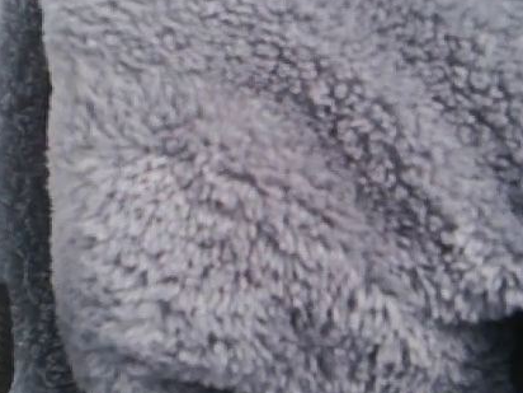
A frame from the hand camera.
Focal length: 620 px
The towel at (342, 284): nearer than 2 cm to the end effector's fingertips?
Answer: Nope.
